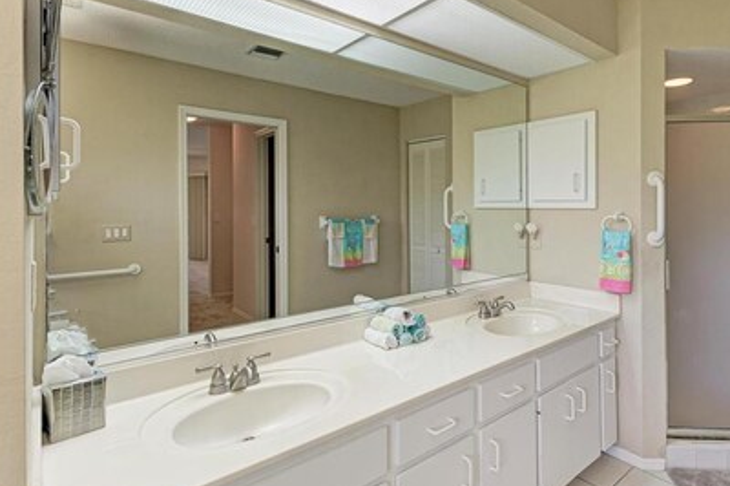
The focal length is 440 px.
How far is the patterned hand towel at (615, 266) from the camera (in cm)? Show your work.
Edge pixels: (617, 228), (615, 294)
True size ≈ 33.7 cm
Apparent size = √((617 − 615)² + (294 − 228)²) = 66 px
Depth = focal length × true size / apparent size = 440 × 33.7 / 66 = 224.7 cm
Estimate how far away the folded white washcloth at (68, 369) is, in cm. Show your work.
Edge pixels: (41, 383), (95, 368)
True size ≈ 14.3 cm
Apparent size = √((95 − 41)² + (383 − 368)²) = 56 px
Depth = focal length × true size / apparent size = 440 × 14.3 / 56 = 112.4 cm
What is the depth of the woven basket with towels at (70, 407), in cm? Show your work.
Edge pixels: (104, 374), (45, 442)
True size ≈ 22.2 cm
Apparent size = √((104 − 45)² + (442 − 374)²) = 90 px
Depth = focal length × true size / apparent size = 440 × 22.2 / 90 = 108.5 cm
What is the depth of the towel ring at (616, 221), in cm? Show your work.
Edge pixels: (601, 222), (632, 225)
True size ≈ 16.3 cm
Apparent size = √((632 − 601)² + (225 − 222)²) = 31 px
Depth = focal length × true size / apparent size = 440 × 16.3 / 31 = 231.4 cm
